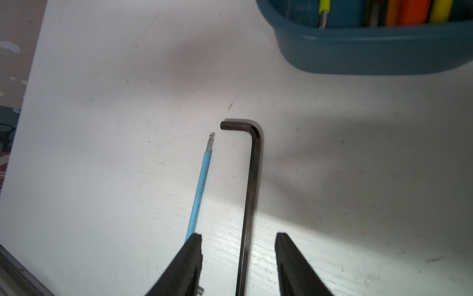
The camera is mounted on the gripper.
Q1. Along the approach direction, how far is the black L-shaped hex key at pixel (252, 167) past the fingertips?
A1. 67 millimetres

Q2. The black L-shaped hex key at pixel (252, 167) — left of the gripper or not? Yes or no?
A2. no

